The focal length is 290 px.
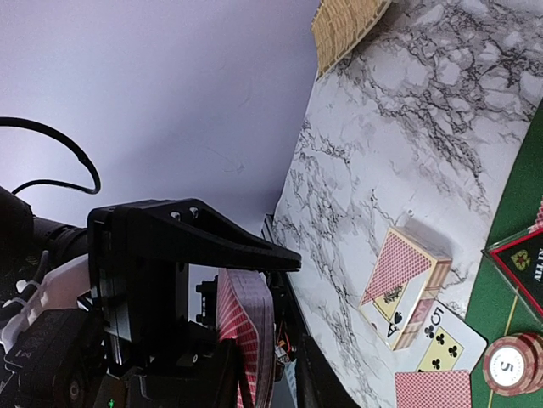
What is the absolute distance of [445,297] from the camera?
18.9 cm

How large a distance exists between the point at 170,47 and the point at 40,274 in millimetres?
446

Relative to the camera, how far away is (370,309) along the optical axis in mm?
249

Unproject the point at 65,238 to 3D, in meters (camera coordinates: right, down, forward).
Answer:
(-0.124, 0.023, 0.152)

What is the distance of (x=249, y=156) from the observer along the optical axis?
0.572 meters

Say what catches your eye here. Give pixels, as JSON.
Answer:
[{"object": "black triangular marker", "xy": [524, 255]}]

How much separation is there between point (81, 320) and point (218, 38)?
0.474 m

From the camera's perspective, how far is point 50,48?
14.65 inches

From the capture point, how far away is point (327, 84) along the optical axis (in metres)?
0.423

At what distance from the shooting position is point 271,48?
464 millimetres

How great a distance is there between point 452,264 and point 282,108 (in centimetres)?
42.1

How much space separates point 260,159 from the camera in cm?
57.9

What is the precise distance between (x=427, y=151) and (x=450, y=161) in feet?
0.096

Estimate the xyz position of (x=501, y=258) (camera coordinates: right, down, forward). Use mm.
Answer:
(153, 37, 144)

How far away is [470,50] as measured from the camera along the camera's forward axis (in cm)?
17.4

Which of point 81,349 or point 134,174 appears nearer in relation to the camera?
point 81,349

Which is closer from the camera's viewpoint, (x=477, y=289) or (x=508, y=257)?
(x=508, y=257)

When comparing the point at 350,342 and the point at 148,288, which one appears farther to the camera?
the point at 350,342
